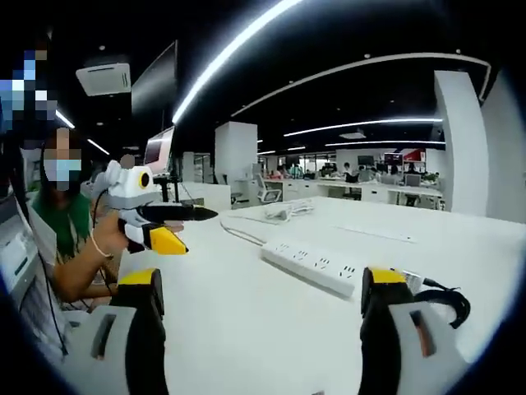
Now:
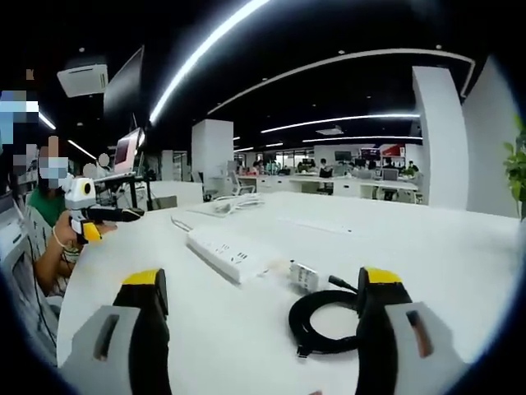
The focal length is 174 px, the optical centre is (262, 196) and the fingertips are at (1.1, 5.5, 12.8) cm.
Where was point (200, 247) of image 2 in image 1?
[291, 262]
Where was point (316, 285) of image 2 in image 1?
[419, 287]
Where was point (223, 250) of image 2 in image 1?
[324, 265]
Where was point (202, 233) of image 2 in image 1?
[285, 245]
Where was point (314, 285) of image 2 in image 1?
[417, 288]
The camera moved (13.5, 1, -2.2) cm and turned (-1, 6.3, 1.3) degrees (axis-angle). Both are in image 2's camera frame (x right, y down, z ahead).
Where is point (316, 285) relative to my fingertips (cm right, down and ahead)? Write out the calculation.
Match in image 1: (419, 287)
Lens distortion: too large to triangulate
Estimated depth ≈ 18.5 cm
Right of the camera ≈ 6.5 cm
Down from the camera ≈ 10.8 cm
Offset = (right, down, depth) - fingertips = (6.5, 10.8, 18.5) - (1.1, 5.5, 12.8) = (5.4, 5.3, 5.7) cm
Would the fingertips close on that exact spot? no
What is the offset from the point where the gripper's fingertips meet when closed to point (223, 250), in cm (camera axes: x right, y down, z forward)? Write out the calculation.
Match in image 1: (324, 265)
Lens distortion: too large to triangulate
Estimated depth ≈ 27.3 cm
Right of the camera ≈ -6.5 cm
Down from the camera ≈ 9.0 cm
Offset = (right, down, depth) - fingertips = (-6.5, 9.0, 27.3) - (1.1, 5.5, 12.8) = (-7.6, 3.5, 14.5) cm
Would the fingertips close on that exact spot? no
